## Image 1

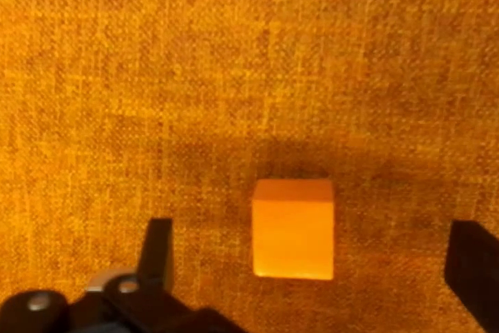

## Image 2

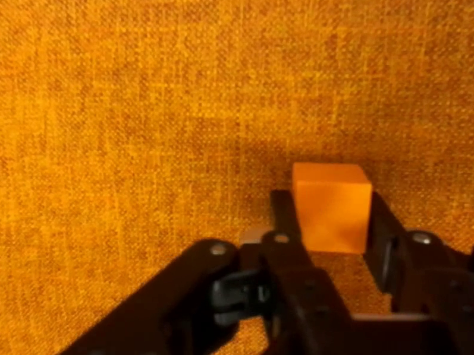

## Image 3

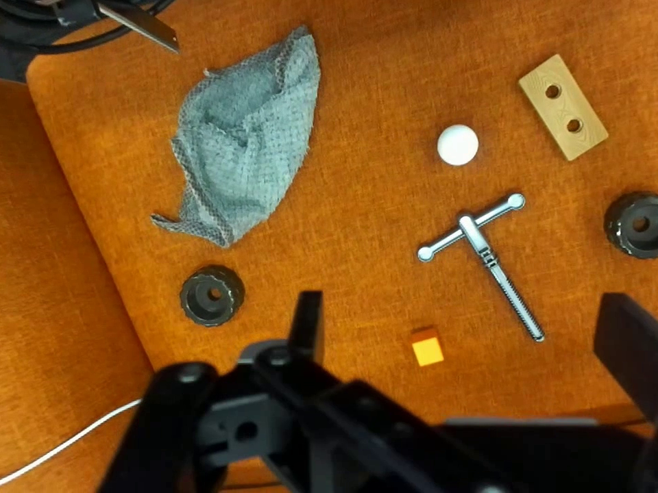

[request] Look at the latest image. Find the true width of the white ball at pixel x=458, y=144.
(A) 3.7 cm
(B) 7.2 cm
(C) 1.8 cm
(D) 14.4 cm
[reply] A
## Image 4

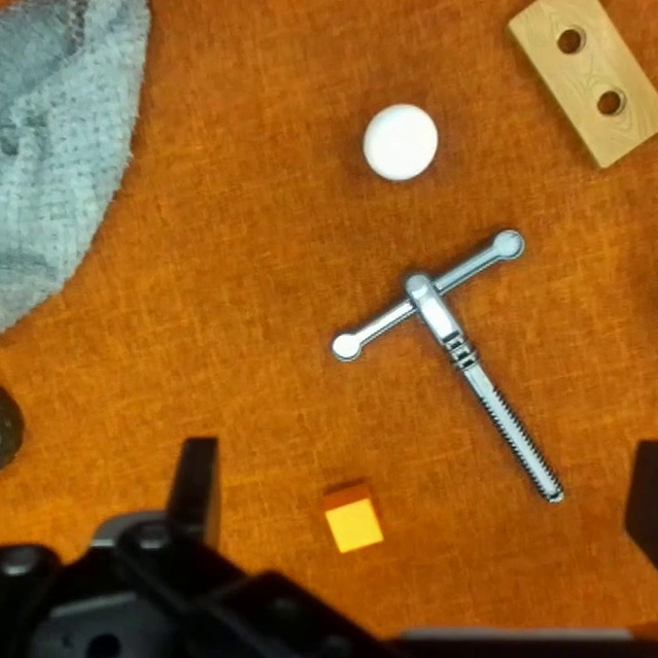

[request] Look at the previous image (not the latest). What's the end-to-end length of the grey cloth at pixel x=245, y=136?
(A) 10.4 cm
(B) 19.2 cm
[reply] B
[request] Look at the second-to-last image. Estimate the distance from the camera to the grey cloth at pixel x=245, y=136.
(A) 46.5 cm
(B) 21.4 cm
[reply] A
